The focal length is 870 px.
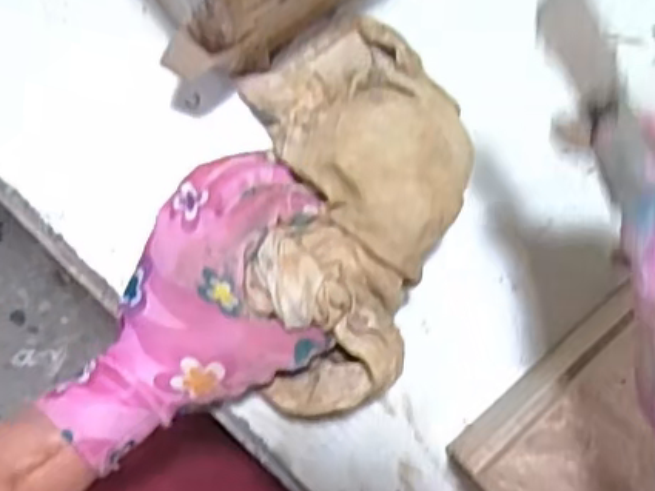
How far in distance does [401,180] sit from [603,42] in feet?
0.389

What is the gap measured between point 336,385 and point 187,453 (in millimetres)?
237

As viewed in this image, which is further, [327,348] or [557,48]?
[327,348]

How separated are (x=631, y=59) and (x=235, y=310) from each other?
0.268 metres

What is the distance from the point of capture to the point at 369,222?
39.8cm

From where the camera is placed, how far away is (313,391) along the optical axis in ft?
1.407

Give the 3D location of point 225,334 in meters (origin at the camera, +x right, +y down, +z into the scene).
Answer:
(-0.046, 0.041, 0.398)

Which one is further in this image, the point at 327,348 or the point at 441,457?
the point at 441,457

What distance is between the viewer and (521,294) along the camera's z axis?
0.478 metres

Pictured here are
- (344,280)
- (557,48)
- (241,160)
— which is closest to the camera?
(557,48)

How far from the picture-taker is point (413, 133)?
40.7 cm

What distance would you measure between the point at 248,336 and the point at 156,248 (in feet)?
0.208

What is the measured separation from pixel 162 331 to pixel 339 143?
11.9 centimetres

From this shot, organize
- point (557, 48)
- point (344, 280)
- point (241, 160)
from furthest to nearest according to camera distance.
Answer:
point (241, 160) > point (344, 280) > point (557, 48)

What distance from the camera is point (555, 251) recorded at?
47.7cm

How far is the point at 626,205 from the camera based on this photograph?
30.7 centimetres

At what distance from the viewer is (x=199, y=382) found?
1.325ft

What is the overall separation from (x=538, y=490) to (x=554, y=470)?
0.012 metres

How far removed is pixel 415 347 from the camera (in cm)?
46.9

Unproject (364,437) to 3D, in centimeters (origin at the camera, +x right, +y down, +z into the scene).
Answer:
(2.0, 10.3, 46.1)

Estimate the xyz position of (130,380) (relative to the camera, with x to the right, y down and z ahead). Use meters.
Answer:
(-0.092, 0.064, 0.407)

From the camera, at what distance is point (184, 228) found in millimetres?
411

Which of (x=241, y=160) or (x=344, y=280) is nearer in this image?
(x=344, y=280)
